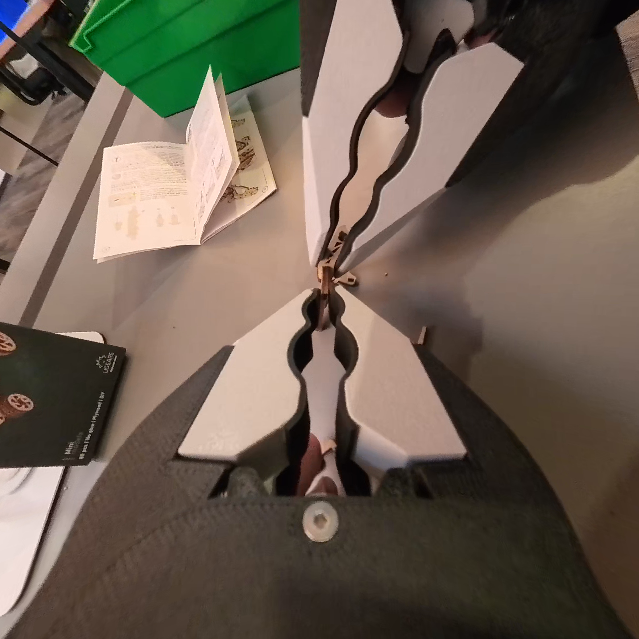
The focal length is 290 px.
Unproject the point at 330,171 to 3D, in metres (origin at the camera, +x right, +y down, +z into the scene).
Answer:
(0.005, -0.060, 0.118)

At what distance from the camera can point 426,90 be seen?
0.10 metres

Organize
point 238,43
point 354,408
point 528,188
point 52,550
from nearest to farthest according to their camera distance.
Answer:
point 354,408 → point 528,188 → point 52,550 → point 238,43

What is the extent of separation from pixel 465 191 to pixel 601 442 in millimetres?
137

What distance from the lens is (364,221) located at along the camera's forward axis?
5.20 inches

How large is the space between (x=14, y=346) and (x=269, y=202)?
0.687ft

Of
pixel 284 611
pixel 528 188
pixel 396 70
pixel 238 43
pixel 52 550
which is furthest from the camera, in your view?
pixel 238 43

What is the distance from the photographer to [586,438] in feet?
0.37

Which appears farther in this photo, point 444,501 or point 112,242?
point 112,242

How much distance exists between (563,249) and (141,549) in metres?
0.18

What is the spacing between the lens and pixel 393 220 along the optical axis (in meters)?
0.12

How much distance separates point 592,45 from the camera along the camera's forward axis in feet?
0.53

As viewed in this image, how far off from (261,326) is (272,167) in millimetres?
207

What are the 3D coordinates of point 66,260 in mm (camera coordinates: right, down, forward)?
(-335, -79, 393)

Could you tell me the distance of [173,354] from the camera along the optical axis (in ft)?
0.78

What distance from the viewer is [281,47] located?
275 millimetres

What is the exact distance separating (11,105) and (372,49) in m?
6.45

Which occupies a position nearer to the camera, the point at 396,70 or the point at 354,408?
the point at 354,408

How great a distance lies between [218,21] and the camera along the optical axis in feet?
0.86

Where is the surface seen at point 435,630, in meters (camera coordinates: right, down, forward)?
(0.015, 0.041, 0.039)

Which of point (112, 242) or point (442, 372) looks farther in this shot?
point (112, 242)

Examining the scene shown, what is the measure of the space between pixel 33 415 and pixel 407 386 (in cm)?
26.3

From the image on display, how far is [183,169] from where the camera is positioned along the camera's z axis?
0.32 m
